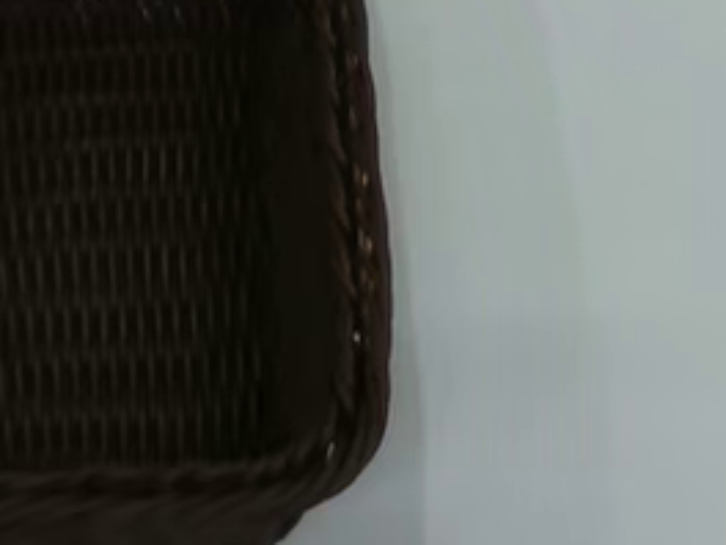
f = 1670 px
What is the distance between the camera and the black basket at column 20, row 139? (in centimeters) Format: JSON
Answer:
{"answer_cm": 59.0}
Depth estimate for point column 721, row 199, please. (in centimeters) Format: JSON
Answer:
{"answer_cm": 56.8}
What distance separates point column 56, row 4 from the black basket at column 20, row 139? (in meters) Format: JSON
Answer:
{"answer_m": 0.063}
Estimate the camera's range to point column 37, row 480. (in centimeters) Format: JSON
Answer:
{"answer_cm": 42.8}
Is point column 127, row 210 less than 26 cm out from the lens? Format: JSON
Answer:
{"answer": false}
